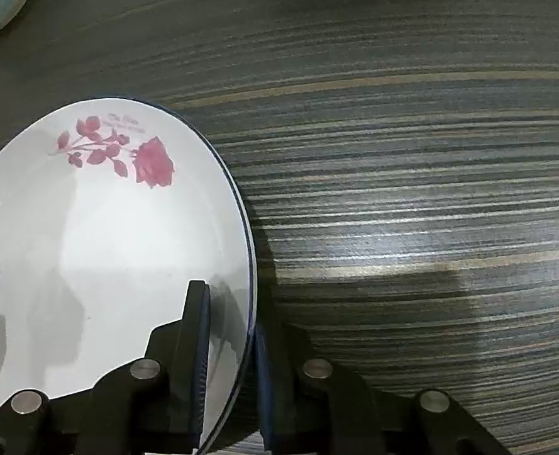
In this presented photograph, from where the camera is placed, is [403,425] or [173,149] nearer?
[403,425]

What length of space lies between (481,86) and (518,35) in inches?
1.57

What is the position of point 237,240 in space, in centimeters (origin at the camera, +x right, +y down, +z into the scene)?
(-1.3, 0.4, 11.8)

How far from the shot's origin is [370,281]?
5.36 inches

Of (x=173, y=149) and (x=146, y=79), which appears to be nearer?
(x=173, y=149)

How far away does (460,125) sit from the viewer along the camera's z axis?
0.458 feet

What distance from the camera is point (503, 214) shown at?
0.130 m

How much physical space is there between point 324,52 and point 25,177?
0.499ft

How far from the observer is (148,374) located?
7.5cm

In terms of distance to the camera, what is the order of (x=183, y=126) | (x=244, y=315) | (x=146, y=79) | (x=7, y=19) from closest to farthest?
(x=244, y=315) < (x=183, y=126) < (x=146, y=79) < (x=7, y=19)

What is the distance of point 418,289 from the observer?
0.434 feet

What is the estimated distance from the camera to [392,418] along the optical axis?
0.072 metres

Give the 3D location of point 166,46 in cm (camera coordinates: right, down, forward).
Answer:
(-5.6, -9.3, 17.8)

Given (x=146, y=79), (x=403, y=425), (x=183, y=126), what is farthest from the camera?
(x=146, y=79)

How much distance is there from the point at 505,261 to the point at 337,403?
0.093m

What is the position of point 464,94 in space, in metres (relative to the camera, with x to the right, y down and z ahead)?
(0.079, -0.053, 0.141)

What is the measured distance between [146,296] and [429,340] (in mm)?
104

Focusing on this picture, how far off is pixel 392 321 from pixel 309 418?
2.71 inches

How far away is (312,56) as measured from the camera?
0.159 m

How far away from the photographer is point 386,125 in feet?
0.480

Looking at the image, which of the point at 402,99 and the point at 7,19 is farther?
the point at 7,19

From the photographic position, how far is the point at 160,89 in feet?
0.567

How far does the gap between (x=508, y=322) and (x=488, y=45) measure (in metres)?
0.116
